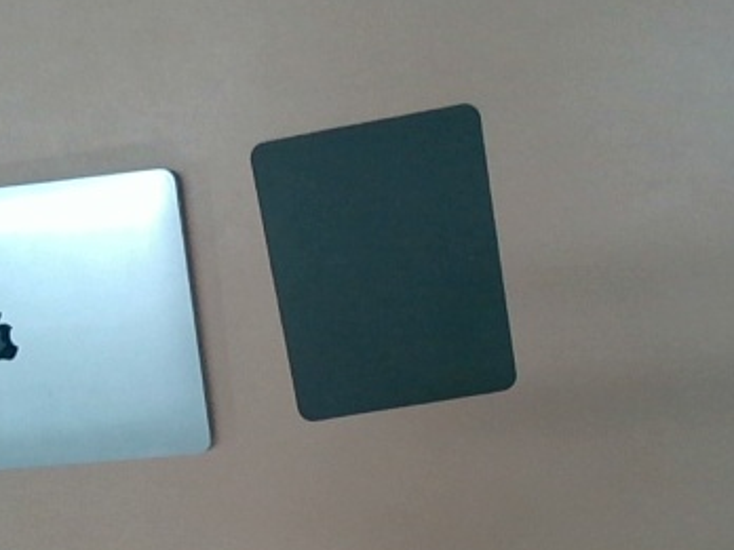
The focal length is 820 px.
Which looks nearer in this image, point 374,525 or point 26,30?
point 26,30

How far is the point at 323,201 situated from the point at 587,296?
0.669ft

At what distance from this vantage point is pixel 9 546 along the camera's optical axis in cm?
62.0

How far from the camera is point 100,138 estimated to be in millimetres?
590

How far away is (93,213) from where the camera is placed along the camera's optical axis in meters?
0.587

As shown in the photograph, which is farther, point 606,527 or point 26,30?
point 606,527

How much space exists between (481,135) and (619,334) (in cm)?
17.6

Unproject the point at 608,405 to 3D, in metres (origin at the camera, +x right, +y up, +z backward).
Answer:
(0.180, -0.099, -0.618)

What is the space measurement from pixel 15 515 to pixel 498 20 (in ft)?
1.706

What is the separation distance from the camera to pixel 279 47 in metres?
0.586

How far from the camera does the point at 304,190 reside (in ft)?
1.952

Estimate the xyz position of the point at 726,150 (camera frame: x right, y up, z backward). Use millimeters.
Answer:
(251, 86, -601)

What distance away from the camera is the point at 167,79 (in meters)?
0.587

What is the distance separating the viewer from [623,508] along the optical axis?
62.7 centimetres

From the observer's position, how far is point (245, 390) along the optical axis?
611 mm

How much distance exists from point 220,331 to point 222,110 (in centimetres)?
16.0

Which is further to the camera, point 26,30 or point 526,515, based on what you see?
point 526,515

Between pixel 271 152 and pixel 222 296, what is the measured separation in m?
0.110

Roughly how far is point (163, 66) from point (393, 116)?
0.167m

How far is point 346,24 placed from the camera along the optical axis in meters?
0.586

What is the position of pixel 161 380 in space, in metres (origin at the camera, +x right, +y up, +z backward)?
(-0.154, -0.079, -0.600)
